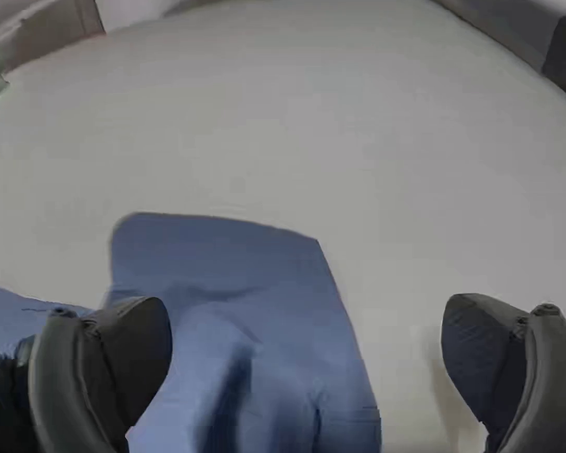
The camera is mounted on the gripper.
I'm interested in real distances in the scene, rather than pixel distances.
how far is it pixel column 130, row 89 to pixel column 350, row 63
14.2 inches

Estimate the distance from the camera to pixel column 536, row 65.
37.5 inches

I need to know which of pixel column 130, row 89 and pixel column 278, row 215 is farther from the camera.
Pixel column 130, row 89

Is pixel column 390, row 127 nearer the camera than pixel column 336, row 44, or is it the reverse?
Pixel column 390, row 127

How far does the camera sit from pixel column 146, row 100?
15.1 inches

